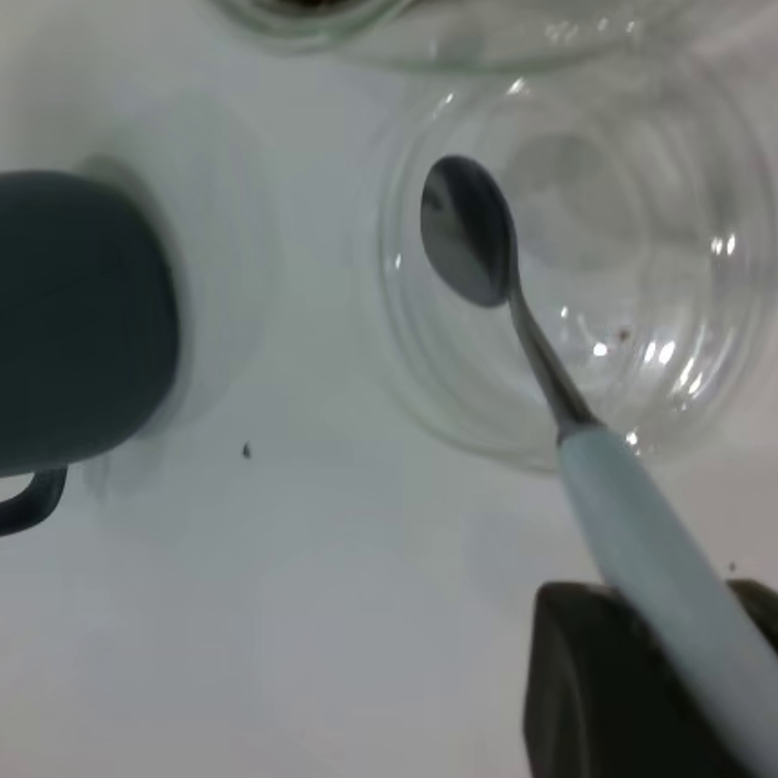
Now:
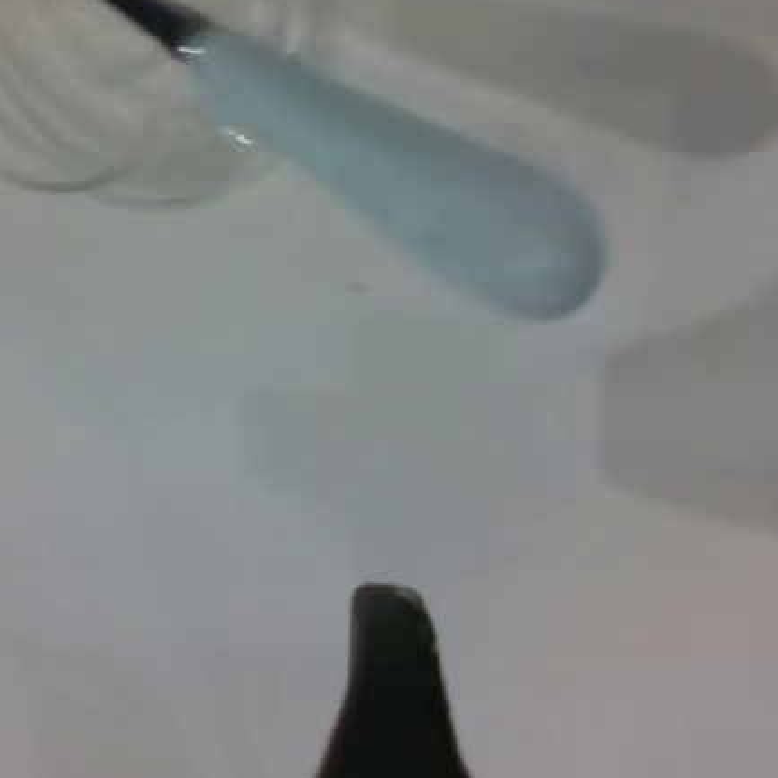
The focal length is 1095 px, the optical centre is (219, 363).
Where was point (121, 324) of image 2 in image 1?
[495, 567]
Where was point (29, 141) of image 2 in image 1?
[435, 401]
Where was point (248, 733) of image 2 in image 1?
out of view
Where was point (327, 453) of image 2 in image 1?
hidden
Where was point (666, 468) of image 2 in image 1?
out of view
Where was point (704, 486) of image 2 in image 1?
out of view
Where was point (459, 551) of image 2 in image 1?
out of view
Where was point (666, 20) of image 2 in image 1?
out of view
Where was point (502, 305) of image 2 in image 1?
out of view
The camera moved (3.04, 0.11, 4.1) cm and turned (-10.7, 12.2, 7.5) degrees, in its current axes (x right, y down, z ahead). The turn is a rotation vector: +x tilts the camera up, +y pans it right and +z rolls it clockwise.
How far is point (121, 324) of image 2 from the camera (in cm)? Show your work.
Match in image 1: (495, 567)
Lens distortion: small
Corrected for the turn = (495, 567) rotated by (10.7, -12.2, -7.5) degrees = (264, 336)
Shift in x = 264 − 121 = 143 px
Pixels from centre = 264 − 219 = 45 px
Depth = (focal length × move right − pixels from centre × move ahead) / shift = (1095 × 3.04 − 45 × 4.1) / 143 = (3328.8 − 184.5) / 143 = 3144.3 / 143 = 22.0 cm
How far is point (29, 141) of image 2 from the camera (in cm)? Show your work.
Match in image 1: (435, 401)
Lens distortion: small
Corrected for the turn = (435, 401) rotated by (10.7, -12.2, -7.5) degrees = (190, 183)
Shift in x = 190 − 29 = 161 px
Pixels from centre = 190 − 219 = -29 px
Depth = (focal length × move right − pixels from centre × move ahead) / shift = (1095 × 3.04 − (-29) × 4.1) / 161 = (3328.8 − (-118.9)) / 161 = 3447.7 / 161 = 21.4 cm
